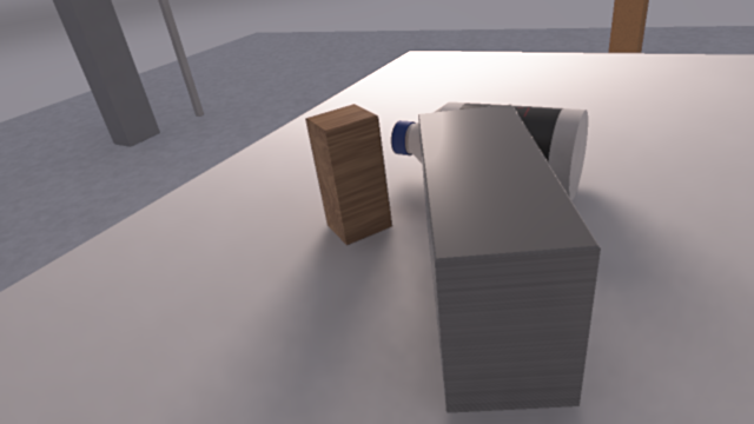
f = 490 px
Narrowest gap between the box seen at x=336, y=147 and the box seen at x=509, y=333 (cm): 2.7
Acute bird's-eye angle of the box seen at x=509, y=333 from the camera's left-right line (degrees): 88
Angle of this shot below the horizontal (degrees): 31
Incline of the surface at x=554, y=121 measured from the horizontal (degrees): 23
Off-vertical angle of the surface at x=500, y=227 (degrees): 90
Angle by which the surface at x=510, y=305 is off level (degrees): 90
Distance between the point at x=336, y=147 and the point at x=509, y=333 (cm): 17.1
